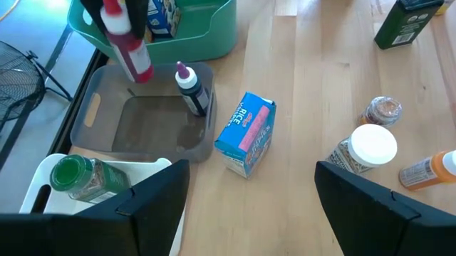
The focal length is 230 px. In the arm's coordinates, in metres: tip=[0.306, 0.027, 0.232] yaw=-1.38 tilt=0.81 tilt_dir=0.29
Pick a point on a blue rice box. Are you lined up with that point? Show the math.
Blue rice box: pixel (243, 142)
Going straight down, the gripper lands at: (257, 218)
Error right in the picture ≈ -0.010 m
Error up in the picture ≈ 0.063 m
Picture right, in the arm's axes = (cos(yaw), sin(yaw)) = (cos(-1.38), sin(-1.38)) = (0.190, -0.982)
Picture up, in the arm's axes = (-sin(yaw), cos(yaw)) = (0.982, 0.190)
Move = error right × picture right + error up × picture up = -0.010 × (0.190, -0.982) + 0.063 × (0.982, 0.190) = (0.060, 0.022) m
Goal = tip + move = (0.306, 0.027) + (0.060, 0.022) = (0.366, 0.049) m
Length of the move = √(0.060² + 0.022²) = 0.064 m
Lined up (within 0.02 m)? 0.064 ≥ 0.02, so no
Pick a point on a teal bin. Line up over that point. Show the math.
Teal bin: pixel (203, 42)
Going straight down, the gripper lands at: (257, 218)
Error right in the picture ≈ -0.074 m
Error up in the picture ≈ 0.272 m
Picture right, in the arm's axes = (cos(yaw), sin(yaw)) = (cos(-1.38), sin(-1.38)) = (0.190, -0.982)
Picture up, in the arm's axes = (-sin(yaw), cos(yaw)) = (0.982, 0.190)
Move = error right × picture right + error up × picture up = -0.074 × (0.190, -0.982) + 0.272 × (0.982, 0.190) = (0.253, 0.124) m
Goal = tip + move = (0.306, 0.027) + (0.253, 0.124) = (0.559, 0.151) m
Length of the move = √(0.253² + 0.124²) = 0.282 m
Already lined up (within 0.02 m)? 0.282 ≥ 0.02, so no
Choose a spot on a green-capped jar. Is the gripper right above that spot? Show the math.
Green-capped jar: pixel (84, 177)
Going straight down, the gripper lands at: (257, 218)
Error right in the picture ≈ -0.197 m
Error up in the picture ≈ 0.038 m
Picture right, in the arm's axes = (cos(yaw), sin(yaw)) = (cos(-1.38), sin(-1.38)) = (0.190, -0.982)
Picture up, in the arm's axes = (-sin(yaw), cos(yaw)) = (0.982, 0.190)
Move = error right × picture right + error up × picture up = -0.197 × (0.190, -0.982) + 0.038 × (0.982, 0.190) = (0.000, 0.201) m
Goal = tip + move = (0.306, 0.027) + (0.000, 0.201) = (0.306, 0.228) m
Length of the move = √(0.000² + 0.201²) = 0.201 m
Lined up (within 0.02 m)? 0.201 ≥ 0.02, so no
